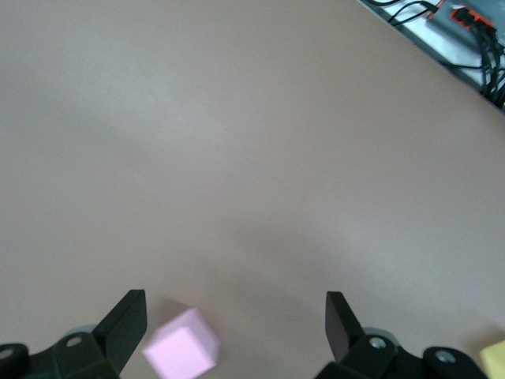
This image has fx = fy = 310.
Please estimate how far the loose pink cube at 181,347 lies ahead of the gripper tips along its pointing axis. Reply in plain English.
8 inches forward.
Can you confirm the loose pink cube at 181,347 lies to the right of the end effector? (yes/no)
no
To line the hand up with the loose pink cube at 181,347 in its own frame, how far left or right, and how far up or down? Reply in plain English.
The gripper should go 3 inches left and 6 inches down.
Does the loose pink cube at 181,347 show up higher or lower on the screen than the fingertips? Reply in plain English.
The loose pink cube at 181,347 is lower in the photo.
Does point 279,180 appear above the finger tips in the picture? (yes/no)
Yes.
